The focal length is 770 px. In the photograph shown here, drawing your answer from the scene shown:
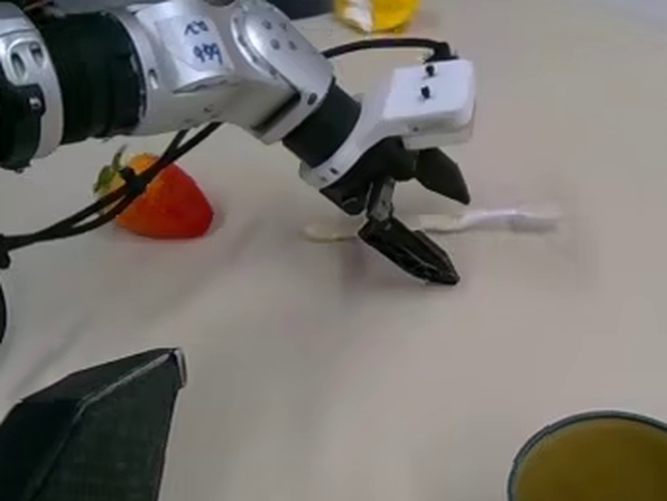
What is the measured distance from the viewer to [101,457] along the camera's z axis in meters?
0.077

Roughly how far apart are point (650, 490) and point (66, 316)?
34.8 cm

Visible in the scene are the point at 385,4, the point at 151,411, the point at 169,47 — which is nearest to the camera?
the point at 151,411

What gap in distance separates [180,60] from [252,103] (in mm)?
44

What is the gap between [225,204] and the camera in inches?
22.29

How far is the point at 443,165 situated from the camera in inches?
18.54

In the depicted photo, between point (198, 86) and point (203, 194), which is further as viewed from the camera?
point (203, 194)

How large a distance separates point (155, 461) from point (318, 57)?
0.351 m

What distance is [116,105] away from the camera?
358 mm

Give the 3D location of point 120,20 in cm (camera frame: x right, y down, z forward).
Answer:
(-9.6, -10.4, 36.6)

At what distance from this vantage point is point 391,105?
1.362 ft

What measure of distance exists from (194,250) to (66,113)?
0.618 feet

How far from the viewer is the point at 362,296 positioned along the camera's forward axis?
0.472 metres

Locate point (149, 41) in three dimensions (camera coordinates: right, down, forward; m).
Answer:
(-0.083, -0.095, 0.367)

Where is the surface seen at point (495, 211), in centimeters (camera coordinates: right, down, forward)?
(11.5, -2.7, 53.1)

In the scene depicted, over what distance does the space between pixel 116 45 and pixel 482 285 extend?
251 mm

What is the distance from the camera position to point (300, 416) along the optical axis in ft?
1.297

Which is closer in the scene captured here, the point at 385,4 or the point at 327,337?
the point at 327,337

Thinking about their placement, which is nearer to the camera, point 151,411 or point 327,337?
point 151,411

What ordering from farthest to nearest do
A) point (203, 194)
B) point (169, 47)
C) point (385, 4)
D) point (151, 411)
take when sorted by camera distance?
point (385, 4)
point (203, 194)
point (169, 47)
point (151, 411)

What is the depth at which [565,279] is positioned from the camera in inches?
18.71

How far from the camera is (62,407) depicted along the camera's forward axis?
76 mm

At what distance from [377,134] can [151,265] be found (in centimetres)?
18.4
